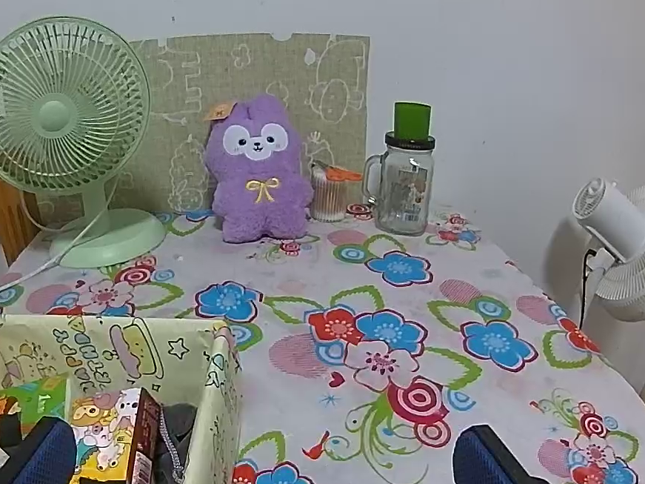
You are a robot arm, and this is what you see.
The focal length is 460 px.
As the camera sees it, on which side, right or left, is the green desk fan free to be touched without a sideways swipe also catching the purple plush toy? left
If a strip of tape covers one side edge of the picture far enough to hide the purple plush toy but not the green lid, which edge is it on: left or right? left
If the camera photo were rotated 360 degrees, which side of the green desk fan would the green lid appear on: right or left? right
